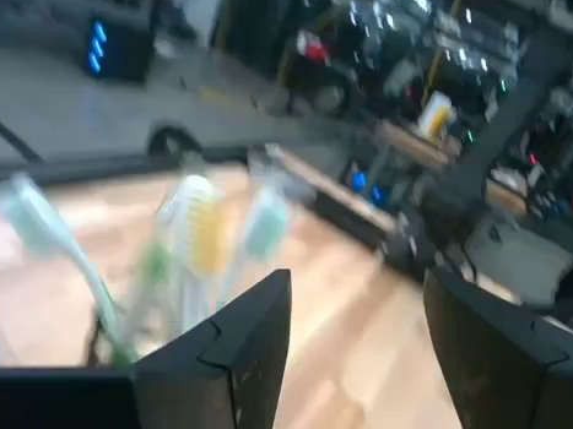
Check the distance from my fingertips to the toothbrush near (x=20, y=202). 0.138 m in a straight line.
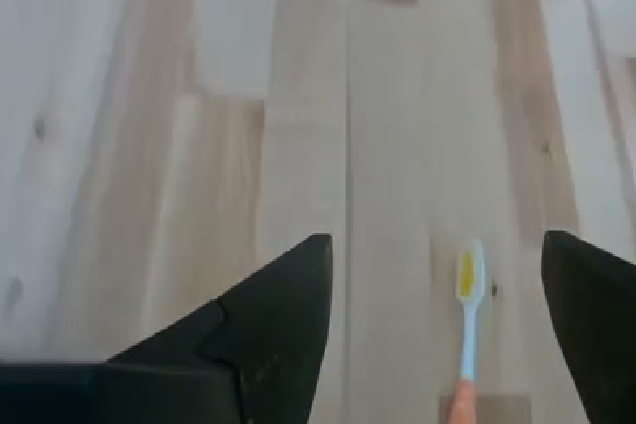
Check the distance from my fingertips to the orange-pink handle. 0.163 m in a straight line.
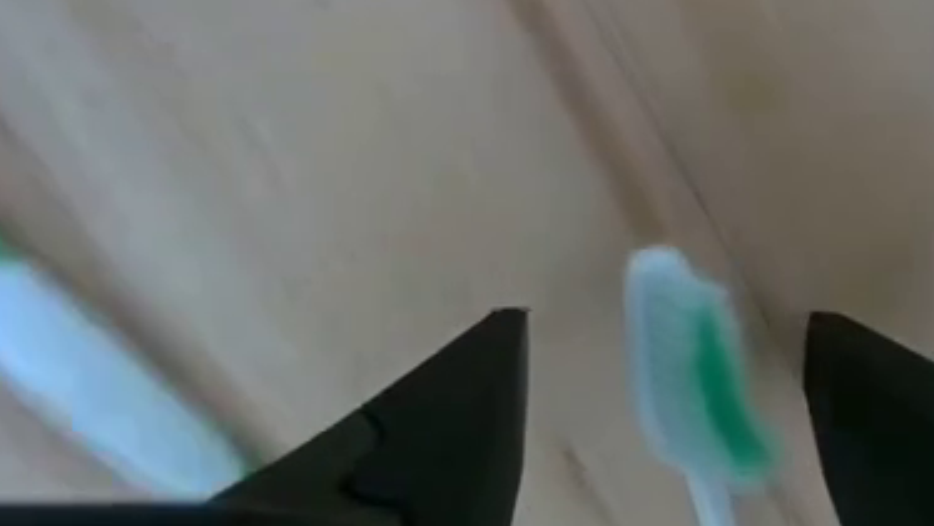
Check the distance from my fingertips to the toothbrush near (x=11, y=317). 0.099 m in a straight line.
